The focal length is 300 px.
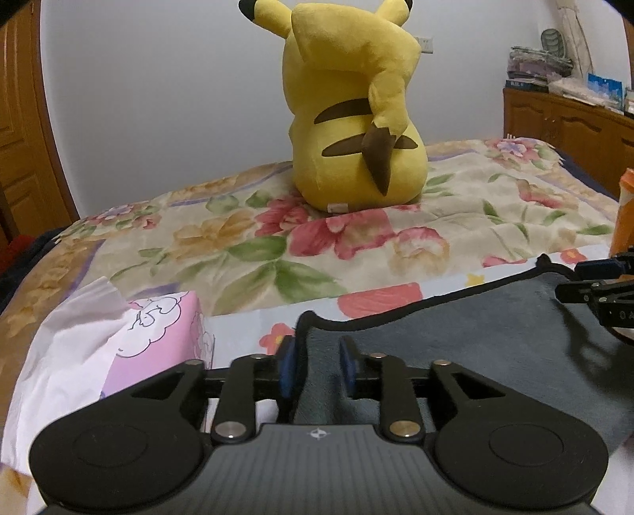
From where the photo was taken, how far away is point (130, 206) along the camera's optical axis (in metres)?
0.590

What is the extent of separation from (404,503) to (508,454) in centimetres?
2.6

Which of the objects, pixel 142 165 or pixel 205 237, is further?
pixel 142 165

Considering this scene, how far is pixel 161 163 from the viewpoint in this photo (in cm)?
121.6

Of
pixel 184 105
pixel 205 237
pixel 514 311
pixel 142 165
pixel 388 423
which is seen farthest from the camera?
pixel 142 165

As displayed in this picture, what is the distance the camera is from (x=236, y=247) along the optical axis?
0.394 metres

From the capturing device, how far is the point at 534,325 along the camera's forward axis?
0.184 m

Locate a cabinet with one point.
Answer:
(567, 126)

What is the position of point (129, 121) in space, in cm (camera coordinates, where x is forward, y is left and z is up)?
(105.1, 91.5, 73.4)

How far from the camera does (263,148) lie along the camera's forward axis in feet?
4.230

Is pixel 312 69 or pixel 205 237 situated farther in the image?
pixel 205 237

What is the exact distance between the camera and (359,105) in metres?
0.375

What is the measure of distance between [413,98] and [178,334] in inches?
60.81

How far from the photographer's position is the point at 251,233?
0.436 meters

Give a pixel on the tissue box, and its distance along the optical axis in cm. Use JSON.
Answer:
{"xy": [157, 336], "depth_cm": 15.5}

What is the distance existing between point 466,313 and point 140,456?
0.739 feet

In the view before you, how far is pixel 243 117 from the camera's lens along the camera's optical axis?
1.185 metres

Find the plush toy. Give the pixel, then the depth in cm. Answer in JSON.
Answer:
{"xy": [357, 118], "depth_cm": 37.9}

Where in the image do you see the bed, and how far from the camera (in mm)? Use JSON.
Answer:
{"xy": [496, 222], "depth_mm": 382}

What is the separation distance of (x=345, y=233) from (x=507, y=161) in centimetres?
56.1

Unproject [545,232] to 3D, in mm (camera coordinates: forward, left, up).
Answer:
(339, -334, 61)
